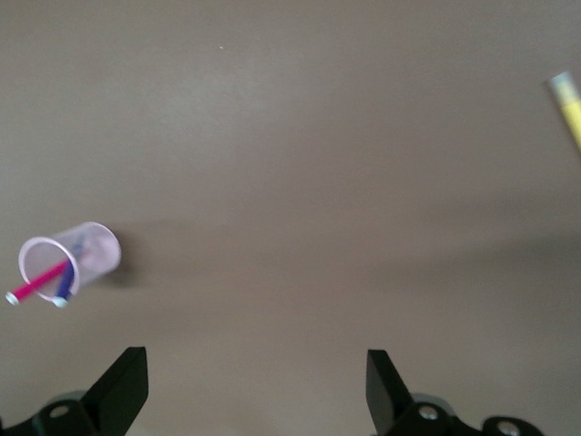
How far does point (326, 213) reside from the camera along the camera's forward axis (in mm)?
500

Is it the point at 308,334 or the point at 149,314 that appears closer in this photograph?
the point at 308,334

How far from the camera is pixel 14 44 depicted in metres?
0.528

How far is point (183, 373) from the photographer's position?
0.604 metres

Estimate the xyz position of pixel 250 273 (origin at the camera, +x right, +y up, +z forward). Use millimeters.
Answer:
(-59, -81, 540)

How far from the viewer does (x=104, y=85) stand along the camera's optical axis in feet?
1.694

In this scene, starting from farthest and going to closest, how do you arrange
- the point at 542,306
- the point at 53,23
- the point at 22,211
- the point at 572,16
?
the point at 22,211
the point at 53,23
the point at 542,306
the point at 572,16

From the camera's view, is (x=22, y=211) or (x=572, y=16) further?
(x=22, y=211)

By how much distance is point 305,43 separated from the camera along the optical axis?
0.456 meters

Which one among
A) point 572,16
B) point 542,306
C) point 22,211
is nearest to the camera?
point 572,16

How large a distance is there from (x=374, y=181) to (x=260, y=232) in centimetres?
16.9

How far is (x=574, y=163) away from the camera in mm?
433

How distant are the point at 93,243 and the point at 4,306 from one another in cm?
27.2

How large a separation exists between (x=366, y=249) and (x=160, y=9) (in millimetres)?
412

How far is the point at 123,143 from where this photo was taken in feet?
1.741

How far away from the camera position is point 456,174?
1.505ft

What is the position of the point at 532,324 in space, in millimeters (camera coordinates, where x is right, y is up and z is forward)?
(315, -139, 483)

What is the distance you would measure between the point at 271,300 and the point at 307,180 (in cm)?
18.4

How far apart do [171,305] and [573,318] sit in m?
0.555

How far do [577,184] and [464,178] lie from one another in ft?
0.408

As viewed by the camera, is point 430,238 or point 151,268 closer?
point 430,238

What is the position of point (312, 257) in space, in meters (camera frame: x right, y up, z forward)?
(0.030, -0.054, 0.517)

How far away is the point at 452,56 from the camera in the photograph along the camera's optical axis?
43.1cm
